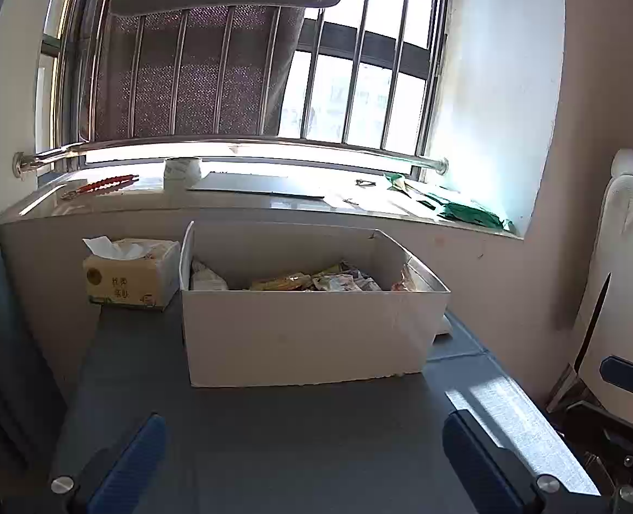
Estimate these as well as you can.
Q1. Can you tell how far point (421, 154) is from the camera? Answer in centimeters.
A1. 113.9 cm

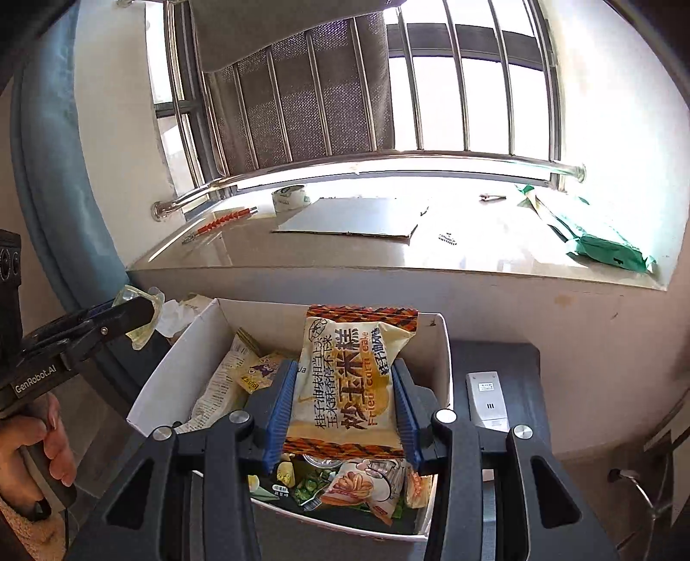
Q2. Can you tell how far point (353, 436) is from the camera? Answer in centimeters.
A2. 9.5 cm

